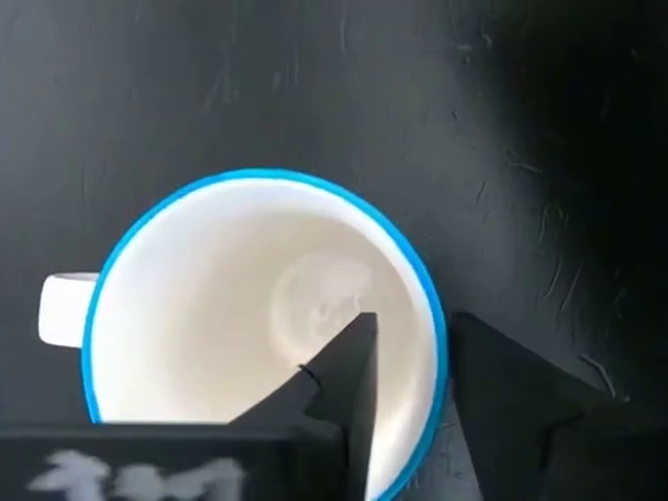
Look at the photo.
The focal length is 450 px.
**If an object sitting exactly at the photo's centre swapped places with the handle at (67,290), which way would that object move, right or left?**
Left

**For a narrow frame that holds only half the photo, right or left, which half should go in so the handle is excluded?**
Right

**Would a small rightward shift of the gripper, as seen by the wrist camera, take it toward or away from the white mug?**
Away from

**Would the white mug survive a crop that discards everything to the left of the gripper?**
No

